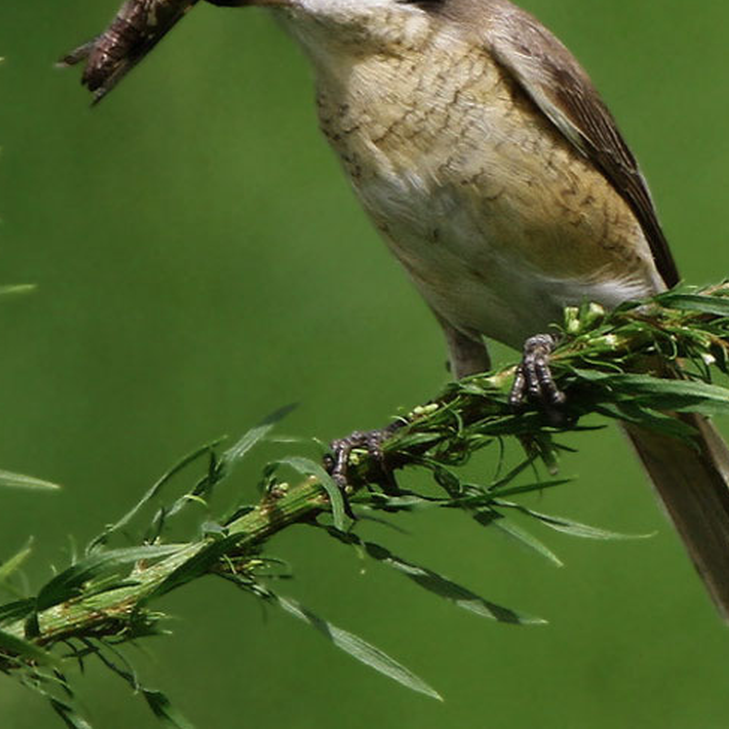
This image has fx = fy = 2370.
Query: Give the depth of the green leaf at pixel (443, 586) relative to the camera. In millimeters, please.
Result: 358 mm
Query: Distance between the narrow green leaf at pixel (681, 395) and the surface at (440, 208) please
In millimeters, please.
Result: 185 mm
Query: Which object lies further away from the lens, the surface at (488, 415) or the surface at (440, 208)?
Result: the surface at (440, 208)
